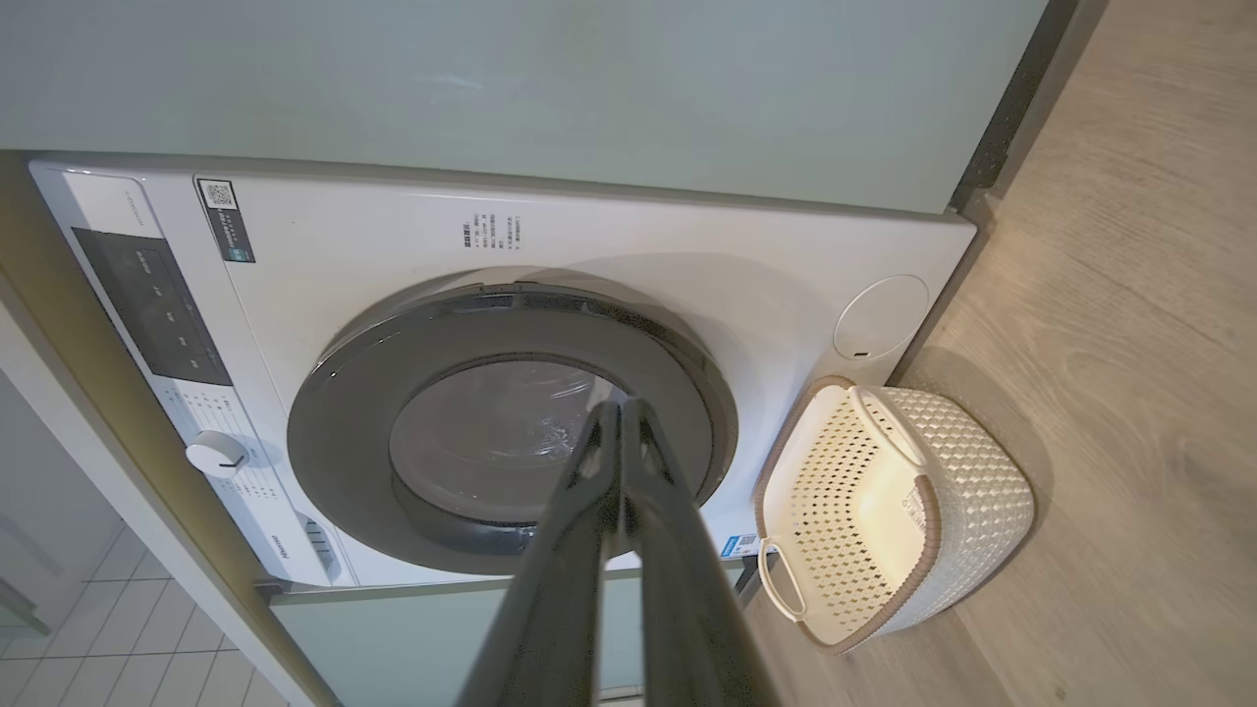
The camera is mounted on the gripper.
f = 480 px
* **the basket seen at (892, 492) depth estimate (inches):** 23.5
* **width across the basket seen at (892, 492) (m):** 0.306
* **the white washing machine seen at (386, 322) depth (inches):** 14.1
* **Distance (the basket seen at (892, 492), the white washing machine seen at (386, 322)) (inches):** 23.8
